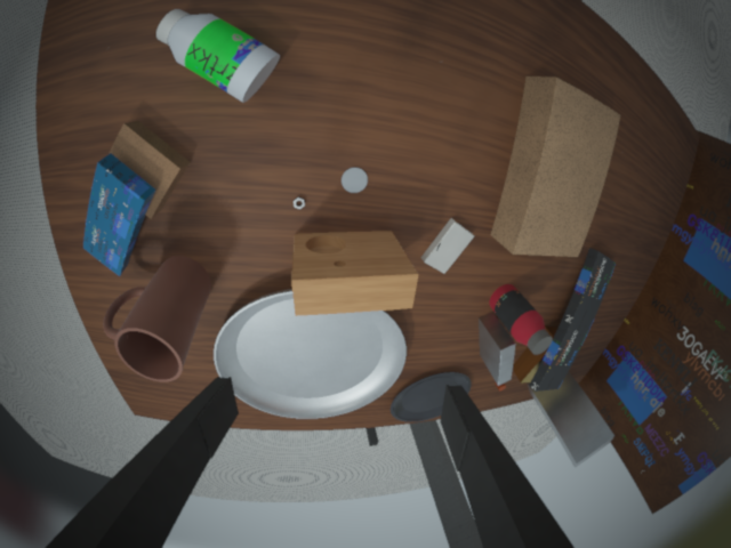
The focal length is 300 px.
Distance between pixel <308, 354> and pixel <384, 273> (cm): 19.4 cm
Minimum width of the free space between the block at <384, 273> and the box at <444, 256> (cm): 3.7 cm
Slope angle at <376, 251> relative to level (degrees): 90°
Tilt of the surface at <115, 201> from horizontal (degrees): 16°
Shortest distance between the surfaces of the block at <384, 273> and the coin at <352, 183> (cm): 4.1 cm
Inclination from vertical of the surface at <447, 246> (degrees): 89°
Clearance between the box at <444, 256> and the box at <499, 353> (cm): 11.5 cm
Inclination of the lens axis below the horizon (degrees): 56°
